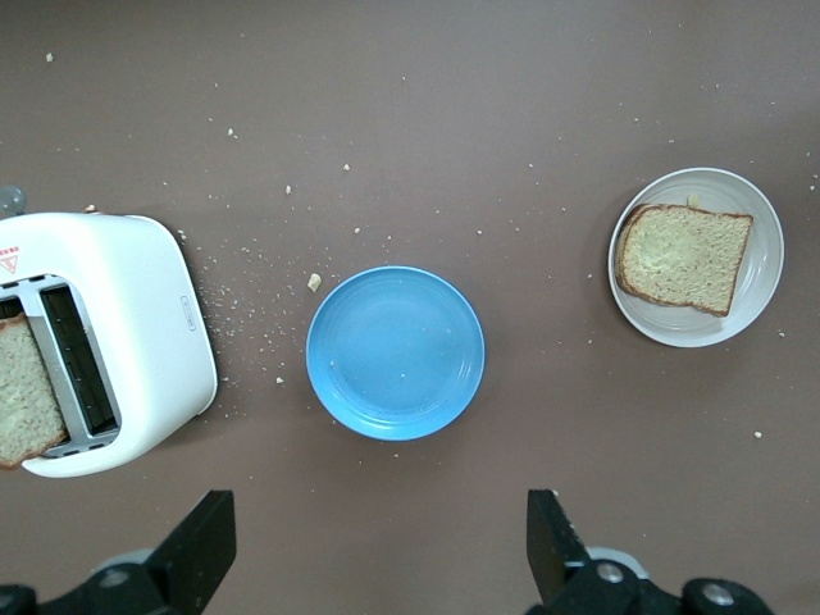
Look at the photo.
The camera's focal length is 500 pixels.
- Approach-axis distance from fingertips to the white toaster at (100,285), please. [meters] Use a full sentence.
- The white toaster at (100,285) lies ahead of the gripper tips, along the gripper axis, by 0.240 m.
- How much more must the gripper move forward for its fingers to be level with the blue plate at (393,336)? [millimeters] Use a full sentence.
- To be level with the blue plate at (393,336), the gripper must still advance 403 mm.
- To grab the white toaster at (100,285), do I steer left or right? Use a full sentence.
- With the gripper as reference, the white toaster at (100,285) sits to the left.
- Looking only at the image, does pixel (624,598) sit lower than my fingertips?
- Yes.
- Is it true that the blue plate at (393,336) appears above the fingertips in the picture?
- Yes.
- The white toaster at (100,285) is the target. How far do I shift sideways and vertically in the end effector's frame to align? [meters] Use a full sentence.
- In the gripper's frame, pointing the fingers straight at the white toaster at (100,285) calls for a shift of 0.244 m left and 0.064 m up.
